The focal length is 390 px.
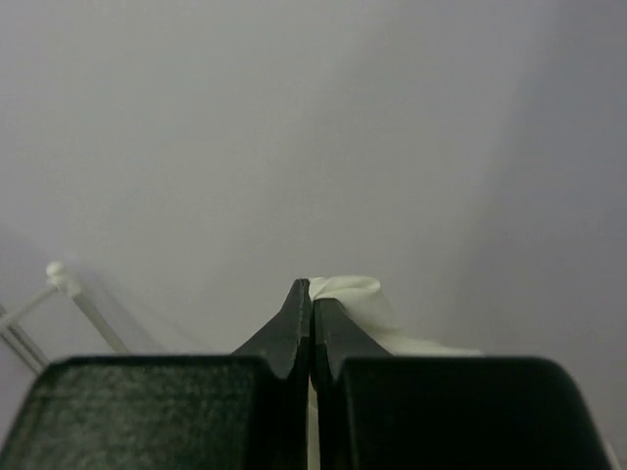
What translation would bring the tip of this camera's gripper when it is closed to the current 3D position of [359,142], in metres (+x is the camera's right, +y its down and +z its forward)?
(0.052, -0.137, 0.317)

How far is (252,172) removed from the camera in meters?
0.520

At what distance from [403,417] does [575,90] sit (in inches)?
18.57

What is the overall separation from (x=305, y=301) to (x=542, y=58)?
0.403 metres

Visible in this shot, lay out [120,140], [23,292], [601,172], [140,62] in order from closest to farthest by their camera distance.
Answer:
[601,172], [140,62], [120,140], [23,292]

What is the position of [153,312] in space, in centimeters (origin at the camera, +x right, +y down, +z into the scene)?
(-30.6, 13.7, 71.2)

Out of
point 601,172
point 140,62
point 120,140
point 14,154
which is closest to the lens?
point 601,172

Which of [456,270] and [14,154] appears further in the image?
[14,154]

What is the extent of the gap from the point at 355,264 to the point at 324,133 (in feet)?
0.638

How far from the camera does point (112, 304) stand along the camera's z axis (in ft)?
2.385

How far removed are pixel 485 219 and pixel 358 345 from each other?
447 mm

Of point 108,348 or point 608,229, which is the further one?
point 108,348

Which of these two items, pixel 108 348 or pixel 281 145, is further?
pixel 108 348

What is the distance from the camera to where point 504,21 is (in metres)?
0.373

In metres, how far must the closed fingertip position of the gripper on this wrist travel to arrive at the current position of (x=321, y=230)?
0.394

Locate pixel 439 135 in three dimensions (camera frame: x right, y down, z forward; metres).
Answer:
(0.141, -0.120, 0.442)

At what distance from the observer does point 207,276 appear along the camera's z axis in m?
0.635

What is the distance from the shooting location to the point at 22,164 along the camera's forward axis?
23.67 inches

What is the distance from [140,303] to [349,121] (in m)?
0.513

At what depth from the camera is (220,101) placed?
0.479 metres

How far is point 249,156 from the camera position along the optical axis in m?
0.508

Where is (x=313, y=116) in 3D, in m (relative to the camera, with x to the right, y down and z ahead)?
(-0.004, -0.149, 0.462)

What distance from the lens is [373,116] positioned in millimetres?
447

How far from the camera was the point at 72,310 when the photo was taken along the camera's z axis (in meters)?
0.759

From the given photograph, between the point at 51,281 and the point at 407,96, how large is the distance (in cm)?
63.3

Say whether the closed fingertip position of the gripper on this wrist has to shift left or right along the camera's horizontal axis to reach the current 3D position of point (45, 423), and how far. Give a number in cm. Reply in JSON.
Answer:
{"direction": "left", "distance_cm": 2.1}

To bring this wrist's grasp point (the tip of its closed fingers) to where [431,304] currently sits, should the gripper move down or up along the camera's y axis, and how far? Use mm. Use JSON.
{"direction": "down", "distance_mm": 76}
